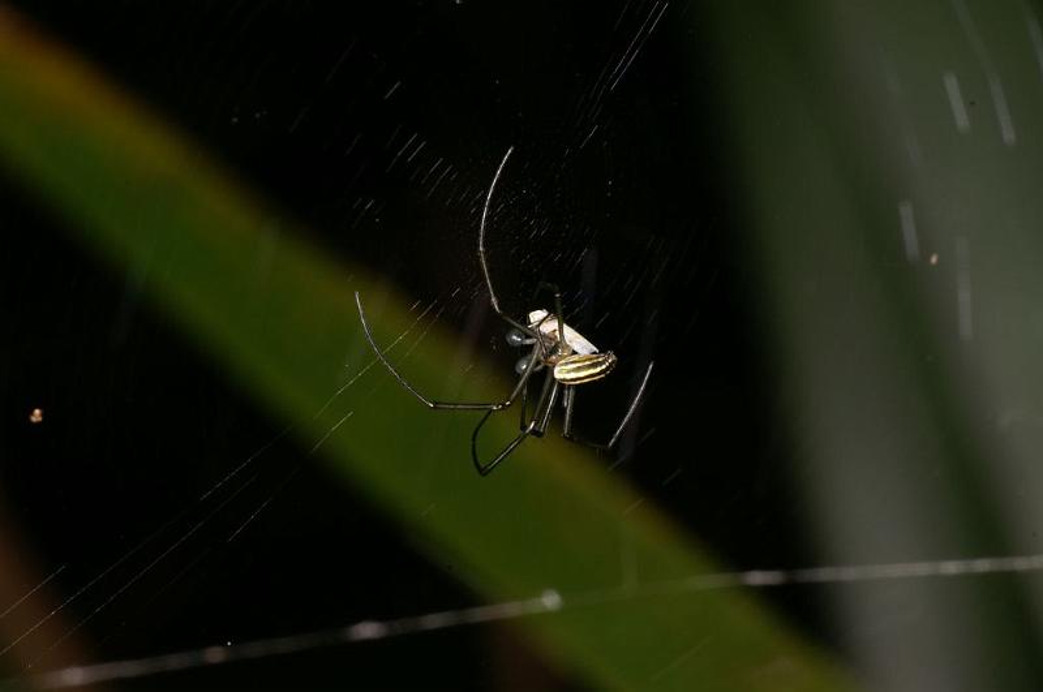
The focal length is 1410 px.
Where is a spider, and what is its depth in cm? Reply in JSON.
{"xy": [543, 356], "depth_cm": 13.5}
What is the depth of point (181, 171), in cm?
13.2
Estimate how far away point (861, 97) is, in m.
0.173
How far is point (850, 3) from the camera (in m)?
0.167
